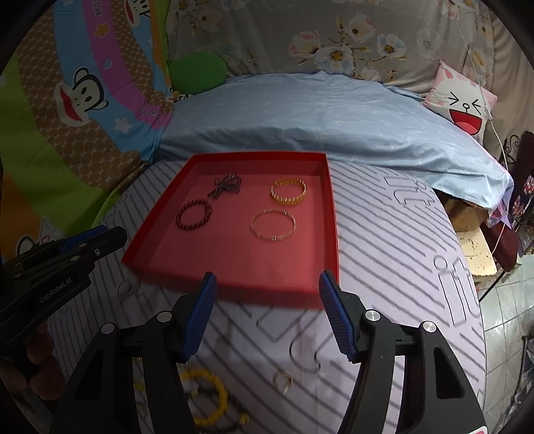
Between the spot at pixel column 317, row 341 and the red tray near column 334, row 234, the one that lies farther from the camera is the red tray near column 334, row 234.
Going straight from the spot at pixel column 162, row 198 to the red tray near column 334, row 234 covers 241 mm.
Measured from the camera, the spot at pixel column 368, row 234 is 258 mm away.
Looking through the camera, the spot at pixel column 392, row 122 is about 481 mm away.
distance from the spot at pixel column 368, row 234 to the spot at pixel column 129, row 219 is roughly 398 mm
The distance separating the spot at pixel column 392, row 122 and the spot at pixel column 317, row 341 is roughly 612 mm.
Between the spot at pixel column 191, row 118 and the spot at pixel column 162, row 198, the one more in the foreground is the spot at pixel column 162, row 198.
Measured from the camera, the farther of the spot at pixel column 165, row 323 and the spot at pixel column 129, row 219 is the spot at pixel column 129, row 219.
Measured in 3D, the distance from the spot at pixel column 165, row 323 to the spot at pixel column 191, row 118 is 637 mm.
